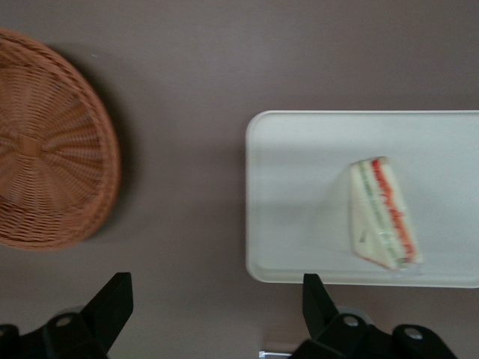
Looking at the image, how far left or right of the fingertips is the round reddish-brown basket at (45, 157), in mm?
I'd say 271 millimetres to the left.
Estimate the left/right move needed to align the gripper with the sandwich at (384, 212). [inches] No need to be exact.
It's 7 inches to the right.
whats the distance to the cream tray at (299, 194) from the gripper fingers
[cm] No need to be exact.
28 centimetres, roughly.
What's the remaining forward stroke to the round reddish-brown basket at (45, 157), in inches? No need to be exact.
11 inches in the pointing direction.
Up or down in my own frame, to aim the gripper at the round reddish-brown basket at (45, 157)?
It's up.
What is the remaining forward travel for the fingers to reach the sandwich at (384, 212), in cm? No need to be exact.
19 centimetres from the fingertips.
